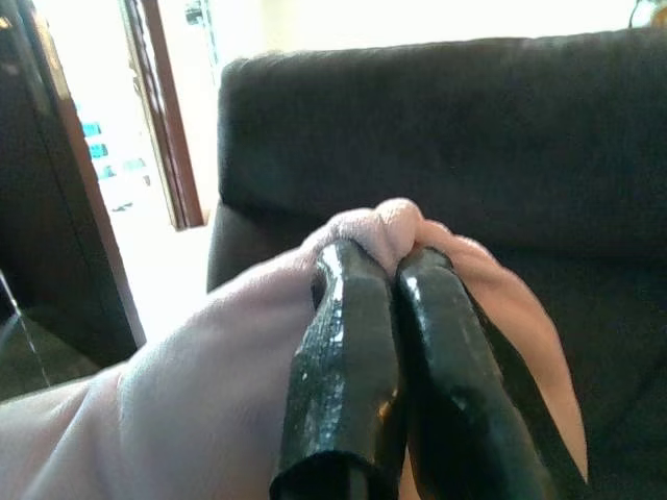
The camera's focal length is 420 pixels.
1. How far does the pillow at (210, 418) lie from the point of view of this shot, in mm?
88 millimeters.
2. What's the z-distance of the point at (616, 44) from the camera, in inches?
13.2 inches.
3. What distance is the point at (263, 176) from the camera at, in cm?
52.6 centimeters.
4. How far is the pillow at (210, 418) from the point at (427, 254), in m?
0.057 meters.
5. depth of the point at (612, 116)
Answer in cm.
33.4 centimeters.
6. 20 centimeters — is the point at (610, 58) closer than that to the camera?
No.
